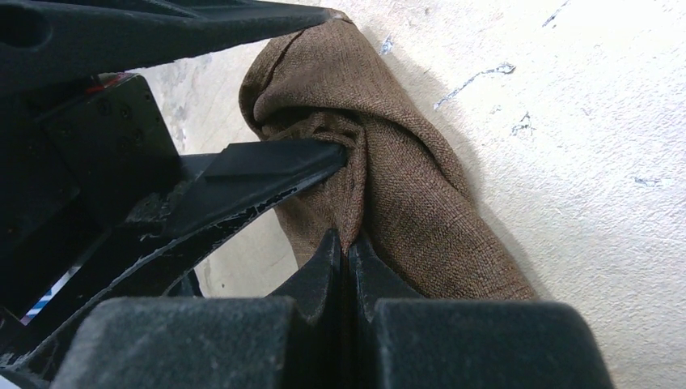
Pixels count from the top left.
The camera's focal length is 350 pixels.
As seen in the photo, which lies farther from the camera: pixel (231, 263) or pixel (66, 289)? pixel (231, 263)
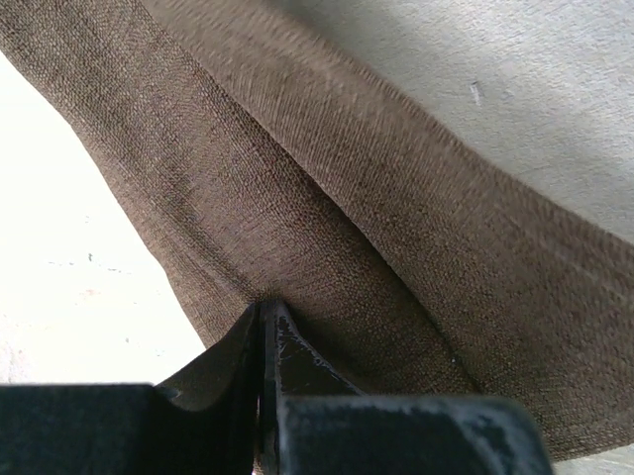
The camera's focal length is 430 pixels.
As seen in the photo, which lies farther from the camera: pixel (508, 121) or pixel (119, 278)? pixel (119, 278)
